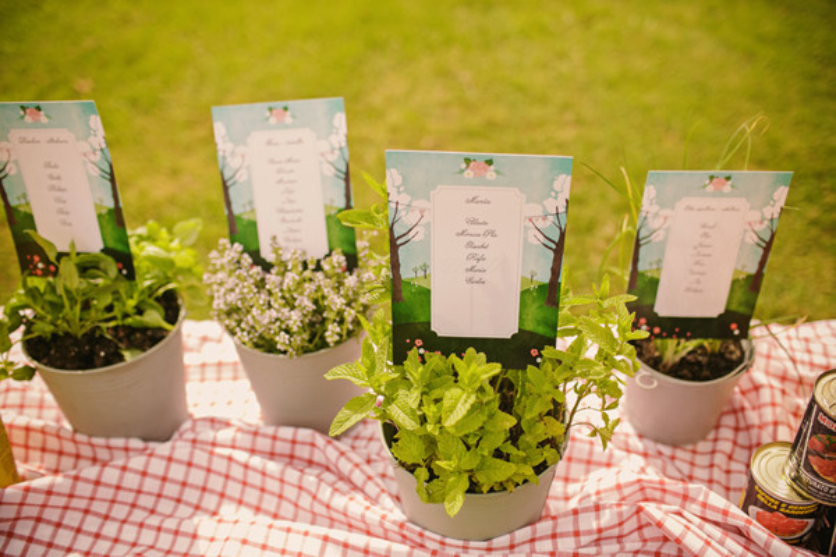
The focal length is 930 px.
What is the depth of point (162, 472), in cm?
82.1
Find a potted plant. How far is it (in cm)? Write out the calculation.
Pixel: (485, 408)
Opposite edges: (332, 433), (633, 372)
Apparent span = √((633 − 332)² + (433 − 372)²) = 307 px
True span ≈ 23.0 cm
Distance from the camera = focal length × true span ÷ apparent span = 930 × 23.0 ÷ 307 = 69.7 cm
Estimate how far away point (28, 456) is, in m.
0.877
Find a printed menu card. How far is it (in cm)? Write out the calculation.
Pixel: (475, 251)
Opposite edges: (475, 153), (489, 359)
Apparent span = √((489 − 475)² + (359 − 153)²) = 206 px
True span ≈ 15.5 cm
Distance from the camera = focal length × true span ÷ apparent span = 930 × 15.5 ÷ 206 = 70.0 cm
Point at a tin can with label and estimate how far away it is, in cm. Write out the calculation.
Pixel: (778, 496)
Opposite edges: (757, 450), (800, 545)
Apparent span = √((800 − 757)² + (545 − 450)²) = 104 px
True span ≈ 8.0 cm
Distance from the camera = focal length × true span ÷ apparent span = 930 × 8.0 ÷ 104 = 71.5 cm
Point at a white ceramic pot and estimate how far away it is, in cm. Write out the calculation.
Pixel: (475, 507)
Opposite edges: (401, 507), (542, 508)
Apparent span = √((542 − 401)² + (508 − 507)²) = 141 px
True span ≈ 11.2 cm
Distance from the camera = focal length × true span ÷ apparent span = 930 × 11.2 ÷ 141 = 73.9 cm
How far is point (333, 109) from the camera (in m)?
0.804
